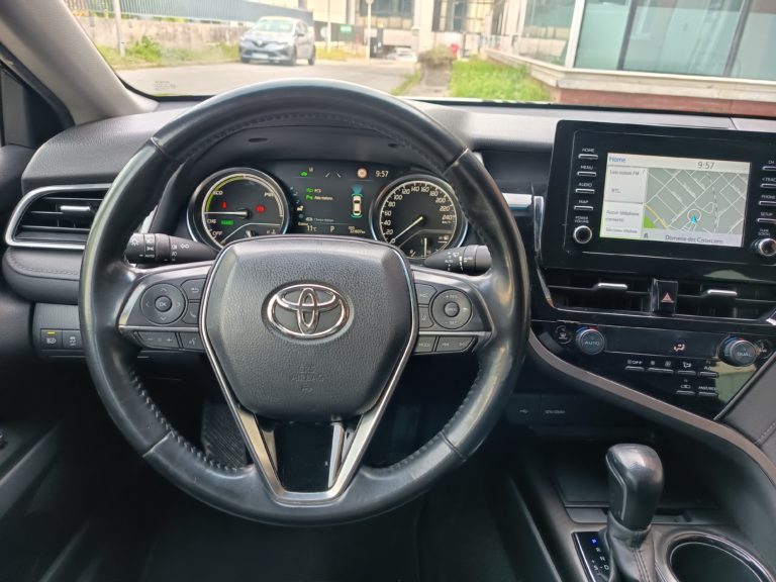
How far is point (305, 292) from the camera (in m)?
0.436
